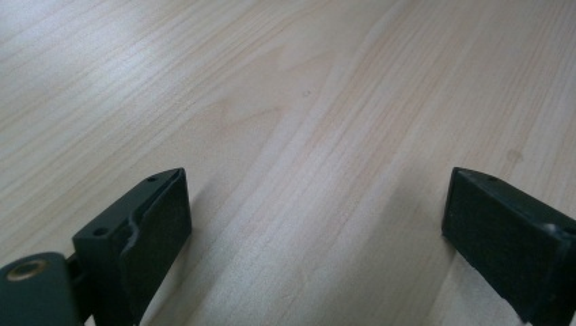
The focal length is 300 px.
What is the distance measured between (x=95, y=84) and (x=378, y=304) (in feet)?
0.476

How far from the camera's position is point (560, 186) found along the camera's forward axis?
0.108m

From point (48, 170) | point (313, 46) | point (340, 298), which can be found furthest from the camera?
point (313, 46)

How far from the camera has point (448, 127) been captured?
12.1 cm

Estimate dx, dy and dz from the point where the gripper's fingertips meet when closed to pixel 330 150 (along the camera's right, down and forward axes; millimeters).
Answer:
(7, -13, 2)

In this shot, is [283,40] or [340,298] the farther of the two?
[283,40]

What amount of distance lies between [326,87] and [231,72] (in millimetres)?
44

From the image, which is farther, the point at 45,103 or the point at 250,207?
the point at 45,103

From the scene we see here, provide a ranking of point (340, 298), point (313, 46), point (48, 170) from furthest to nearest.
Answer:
point (313, 46) > point (48, 170) > point (340, 298)

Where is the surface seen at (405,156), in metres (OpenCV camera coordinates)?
(0.046, -0.003, 0.115)

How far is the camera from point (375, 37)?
0.146 metres

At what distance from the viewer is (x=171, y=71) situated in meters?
0.136

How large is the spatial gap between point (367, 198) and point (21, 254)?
119mm

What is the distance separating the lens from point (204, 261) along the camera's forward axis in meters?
0.097

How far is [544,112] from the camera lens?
12.5cm

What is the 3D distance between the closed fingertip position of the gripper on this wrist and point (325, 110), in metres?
0.032

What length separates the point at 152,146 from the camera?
117 millimetres

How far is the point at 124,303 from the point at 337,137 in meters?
0.088

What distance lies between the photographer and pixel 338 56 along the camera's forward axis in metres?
0.140

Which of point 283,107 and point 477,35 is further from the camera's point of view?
point 477,35

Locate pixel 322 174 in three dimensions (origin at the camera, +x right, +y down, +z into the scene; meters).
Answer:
(0.013, 0.004, 0.111)

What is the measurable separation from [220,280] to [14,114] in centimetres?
11.5

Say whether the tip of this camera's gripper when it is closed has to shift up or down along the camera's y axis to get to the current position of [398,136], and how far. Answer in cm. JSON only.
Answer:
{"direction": "up", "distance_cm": 1.8}

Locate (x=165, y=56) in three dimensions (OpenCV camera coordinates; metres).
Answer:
(-0.059, -0.051, 0.140)

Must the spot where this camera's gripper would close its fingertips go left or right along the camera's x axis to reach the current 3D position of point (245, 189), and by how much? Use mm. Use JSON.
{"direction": "left", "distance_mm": 25}

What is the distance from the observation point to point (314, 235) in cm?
10.1

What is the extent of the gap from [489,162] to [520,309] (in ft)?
0.214
